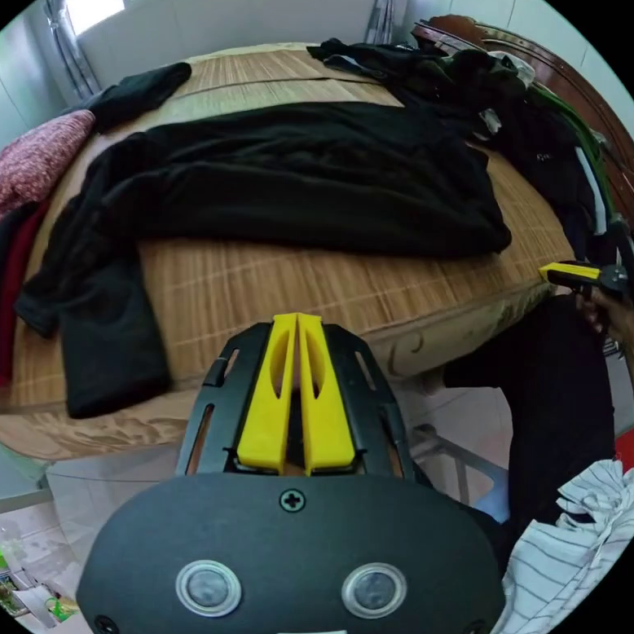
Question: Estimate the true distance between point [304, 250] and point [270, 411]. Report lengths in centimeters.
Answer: Best guess: 23.9 cm.

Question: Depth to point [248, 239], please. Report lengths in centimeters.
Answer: It's 27.9 cm away.

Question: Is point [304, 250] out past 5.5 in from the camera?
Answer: Yes.

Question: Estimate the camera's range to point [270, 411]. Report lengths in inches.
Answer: Around 2.8 in.

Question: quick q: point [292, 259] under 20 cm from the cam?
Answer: No.

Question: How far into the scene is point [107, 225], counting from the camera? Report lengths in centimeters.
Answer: Around 21.1 cm.

